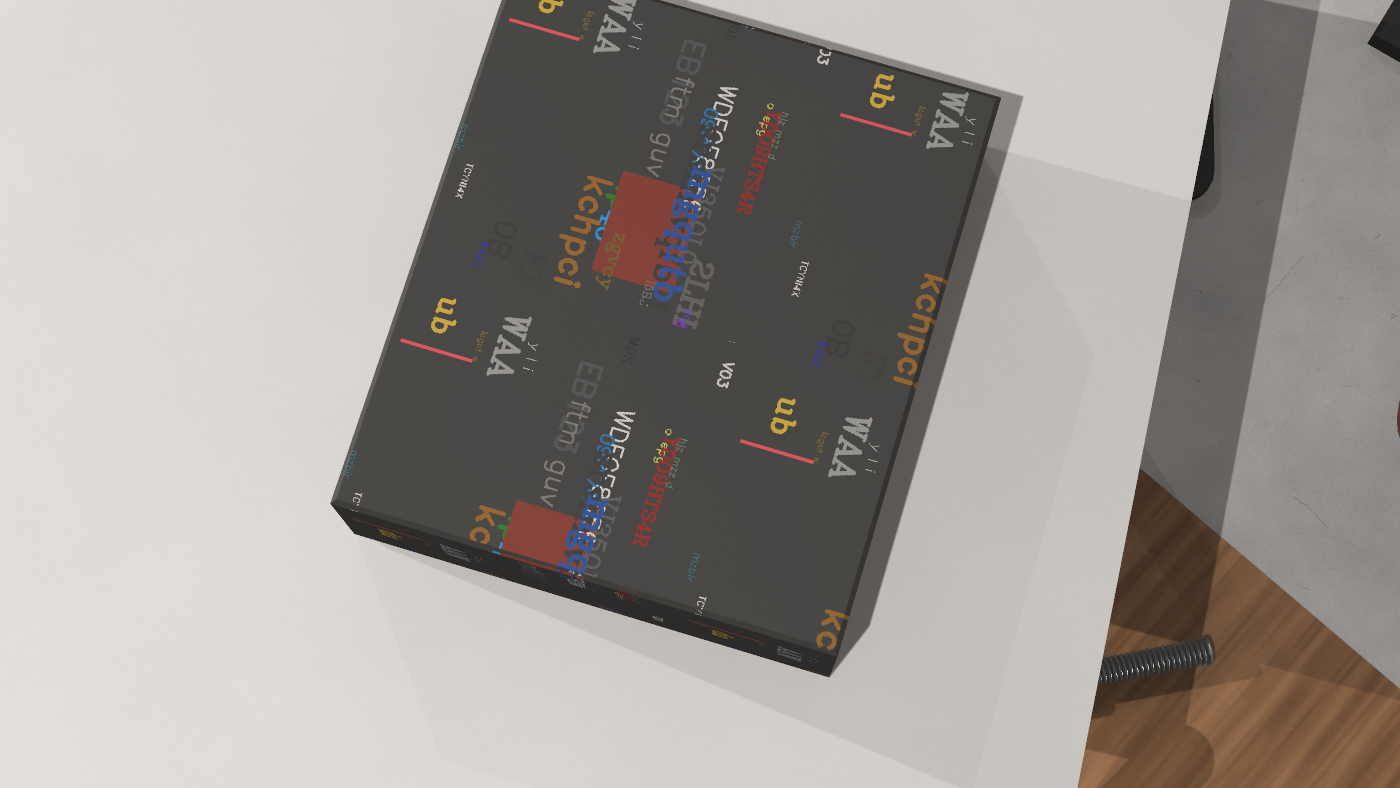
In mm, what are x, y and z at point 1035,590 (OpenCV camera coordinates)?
(53, 31, 412)

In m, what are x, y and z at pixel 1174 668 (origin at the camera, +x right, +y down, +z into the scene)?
(0.164, 0.095, 0.896)

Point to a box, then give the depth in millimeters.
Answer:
(669, 320), 392 millimeters

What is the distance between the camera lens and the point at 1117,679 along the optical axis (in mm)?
896

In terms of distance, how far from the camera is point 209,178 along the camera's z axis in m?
0.427

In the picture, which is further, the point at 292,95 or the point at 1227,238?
the point at 1227,238

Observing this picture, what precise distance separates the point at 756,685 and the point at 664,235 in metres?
0.073

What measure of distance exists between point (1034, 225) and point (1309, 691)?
1.706 ft

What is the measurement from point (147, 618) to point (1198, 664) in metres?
0.553

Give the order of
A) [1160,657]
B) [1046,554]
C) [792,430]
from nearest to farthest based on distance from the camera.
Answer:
[792,430], [1046,554], [1160,657]

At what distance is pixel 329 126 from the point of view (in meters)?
0.429

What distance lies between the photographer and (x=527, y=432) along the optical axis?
0.388m

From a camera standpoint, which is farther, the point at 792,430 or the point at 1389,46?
the point at 1389,46

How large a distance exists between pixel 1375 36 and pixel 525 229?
0.623 m

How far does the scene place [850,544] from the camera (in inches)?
15.14

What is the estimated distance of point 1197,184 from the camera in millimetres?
935

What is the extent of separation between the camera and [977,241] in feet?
1.393

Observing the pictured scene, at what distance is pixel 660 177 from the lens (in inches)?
15.64
